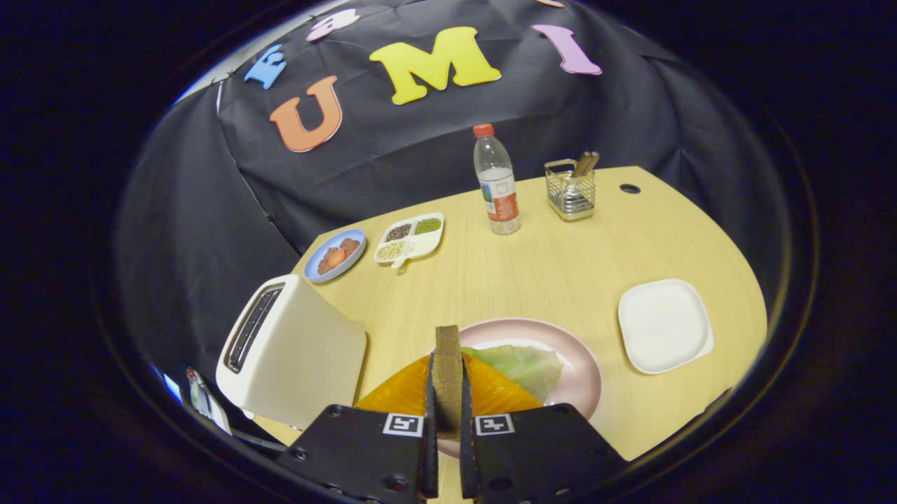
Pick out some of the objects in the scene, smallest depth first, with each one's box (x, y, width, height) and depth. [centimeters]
- pink plate: [437, 318, 165, 140], 16.9 cm
- clear plastic bottle: [473, 124, 48, 110], 33.8 cm
- metal wire basket: [544, 159, 52, 62], 37.9 cm
- white divided tray: [373, 213, 72, 55], 46.8 cm

